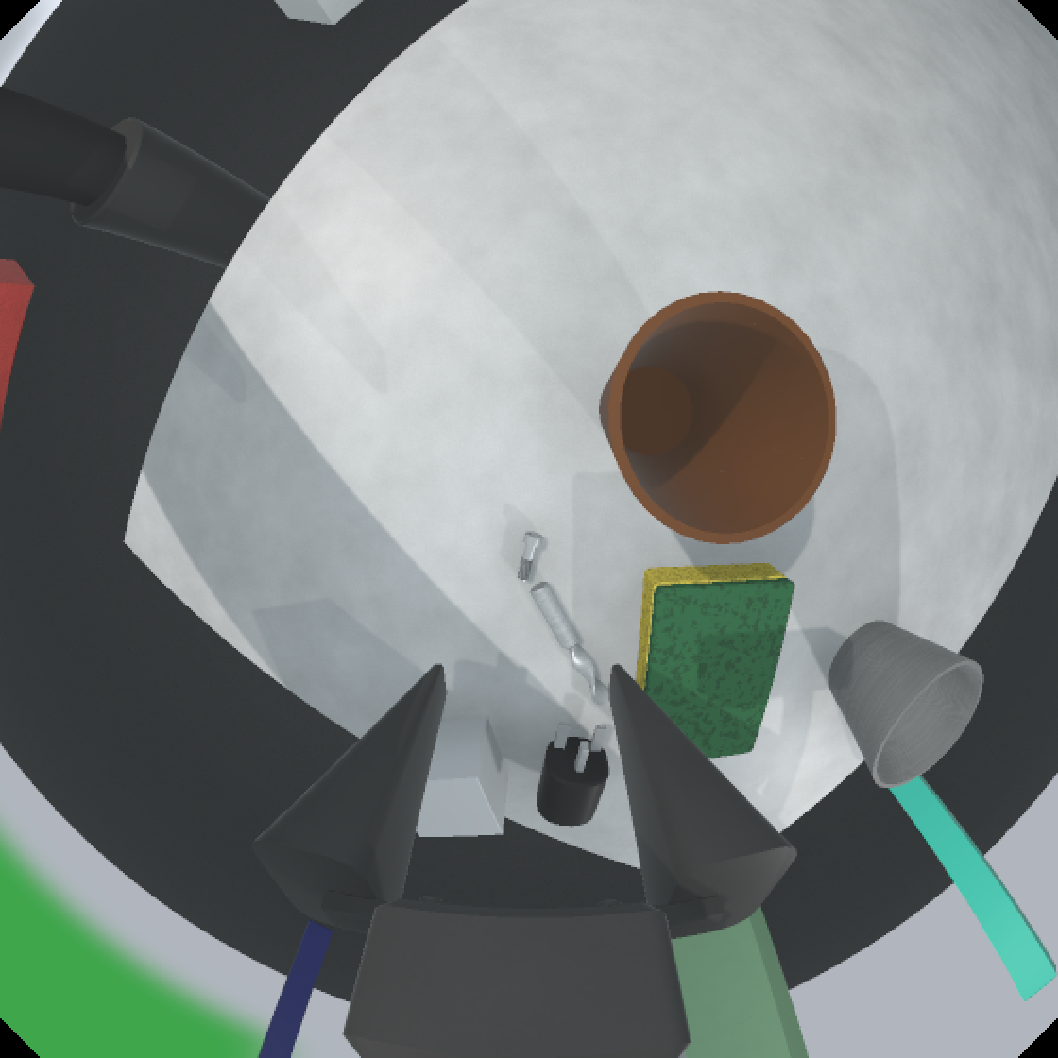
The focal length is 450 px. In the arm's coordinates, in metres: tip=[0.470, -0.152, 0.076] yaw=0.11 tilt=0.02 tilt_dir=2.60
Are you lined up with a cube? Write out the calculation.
Cube: pixel (465, 783)
Spot straight below the gripper: (531, 607)
Gap right in the image ≈ -0.033 m
Gap up in the image ≈ -0.080 m
Image right, in the arm's axes = (cos(yaw), sin(yaw)) = (cos(0.11), sin(0.11)) = (0.994, 0.110)
Image up, in the arm's axes = (-sin(yaw), cos(yaw)) = (-0.110, 0.994)
Move = gap right × image right + gap up × image up = -0.033 × (0.994, 0.110) + (-0.080) × (-0.110, 0.994) = (-0.024, -0.083) m
New position = tip + move = (0.470, -0.152) + (-0.024, -0.083) = (0.446, -0.235) m
Length of the move = √((-0.024)² + (-0.083)²) = 0.086 m
Lined up (within 0.02 m)? 0.086 ≥ 0.02, so no
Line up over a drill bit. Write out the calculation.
Drill bit: pixel (567, 639)
Spot straight below the gripper: (531, 607)
Gap right in the image ≈ 0.020 m
Gap up in the image ≈ -0.014 m
Image right, in the arm's axes = (cos(yaw), sin(yaw)) = (cos(0.11), sin(0.11)) = (0.994, 0.110)
Image up, in the arm's axes = (-sin(yaw), cos(yaw)) = (-0.110, 0.994)
Move = gap right × image right + gap up × image up = 0.020 × (0.994, 0.110) + (-0.014) × (-0.110, 0.994) = (0.021, -0.012) m
New position = tip + move = (0.470, -0.152) + (0.021, -0.012) = (0.491, -0.164) m
Length of the move = √(0.021² + (-0.012)²) = 0.024 m
Lined up before moving (within 0.02 m)? 0.024 ≥ 0.02, so no
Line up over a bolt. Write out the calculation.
Bolt: pixel (529, 554)
Spot straight below the gripper: (531, 607)
Gap right in the image ≈ 0.000 m
Gap up in the image ≈ 0.032 m
Image right, in the arm's axes = (cos(yaw), sin(yaw)) = (cos(0.11), sin(0.11)) = (0.994, 0.110)
Image up, in the arm's axes = (-sin(yaw), cos(yaw)) = (-0.110, 0.994)
Move = gap right × image right + gap up × image up = 0.000 × (0.994, 0.110) + 0.032 × (-0.110, 0.994) = (-0.004, 0.032) m
New position = tip + move = (0.470, -0.152) + (-0.004, 0.032) = (0.466, -0.120) m
Length of the move = √((-0.004)² + 0.032²) = 0.032 m
Lined up before moving (within 0.02 m)? 0.032 ≥ 0.02, so no
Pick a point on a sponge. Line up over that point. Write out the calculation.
Sponge: pixel (713, 648)
Spot straight below the gripper: (531, 607)
Gap right in the image ≈ 0.091 m
Gap up in the image ≈ -0.011 m
Image right, in the arm's axes = (cos(yaw), sin(yaw)) = (cos(0.11), sin(0.11)) = (0.994, 0.110)
Image up, in the arm's axes = (-sin(yaw), cos(yaw)) = (-0.110, 0.994)
Move = gap right × image right + gap up × image up = 0.091 × (0.994, 0.110) + (-0.011) × (-0.110, 0.994) = (0.092, -0.001) m
New position = tip + move = (0.470, -0.152) + (0.092, -0.001) = (0.562, -0.153) m
Length of the move = √(0.092² + (-0.001)²) = 0.092 m
Lined up before moving (within 0.02 m)? 0.092 ≥ 0.02, so no
